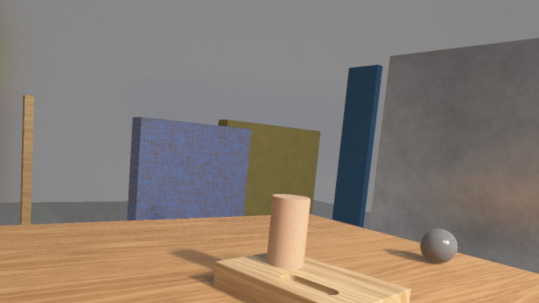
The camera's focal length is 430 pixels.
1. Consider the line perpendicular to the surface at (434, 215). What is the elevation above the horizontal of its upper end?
About 0°
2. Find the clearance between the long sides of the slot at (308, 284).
About 1.6 centimeters
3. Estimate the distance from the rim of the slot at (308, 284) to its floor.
About 0.5 centimeters
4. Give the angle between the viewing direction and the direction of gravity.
About 89°
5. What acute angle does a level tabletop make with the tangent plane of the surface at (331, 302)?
About 2°
